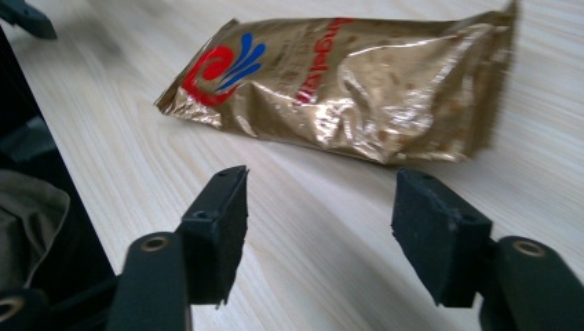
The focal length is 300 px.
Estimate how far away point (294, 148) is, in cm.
17.3
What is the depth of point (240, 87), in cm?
17.3
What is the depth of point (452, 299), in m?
0.073
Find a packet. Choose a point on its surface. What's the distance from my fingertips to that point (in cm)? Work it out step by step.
Where the fingertips would meet: pixel (315, 188), depth ≈ 11.2 cm
Packet: pixel (351, 88), depth ≈ 14.6 cm
Forward = object depth - fingertip depth = 14.6 - 11.2 = 3.4 cm
Right of the fingertips ≈ 2.1 cm
Down from the fingertips ≈ -4.6 cm
Distance = √(forward² + right² + down²) = √(3.4² + 2.1² + (-4.6)²) = 6.1 cm
